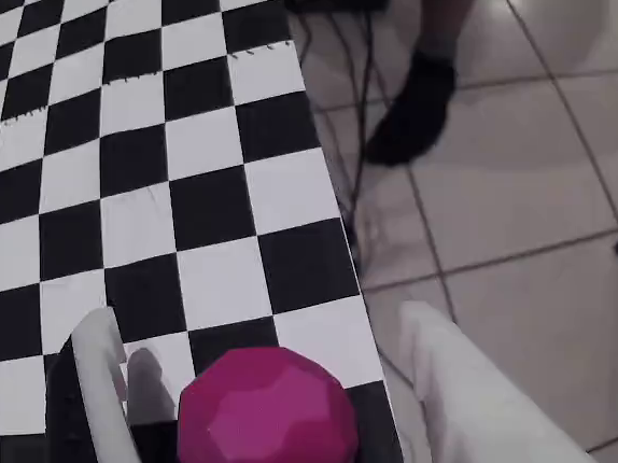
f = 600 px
Q: Work out how far the point at (256, 419) is from the camera's viewpoint. Tell me briefly.
A: The camera depth at the point at (256, 419) is 9.1 centimetres.
Q: For this image, determine the depth of the point at (431, 168). Answer in a sentence.
A: From the lens, the point at (431, 168) is about 94.8 centimetres away.
Q: The point at (587, 83) nearer to the lens than the point at (309, 285)? (yes/no)
A: No
Q: Please report the distance between the lens and the point at (382, 197). Answer in a sentence.
A: The camera is separated from the point at (382, 197) by 92.7 centimetres.
Q: What distance separates the point at (20, 327) from the camera? Answer in a sentence.
A: The picture puts the point at (20, 327) at a depth of 13.4 centimetres.
Q: depth of the point at (52, 270)
Answer in a sentence.
A: From the viewpoint of this photo, the point at (52, 270) is 14.0 centimetres away.
Q: So how far is the point at (256, 419) from the point at (587, 83)? Answer in a sentence.
A: A straight line from the point at (256, 419) to the point at (587, 83) would be 113.2 centimetres long.
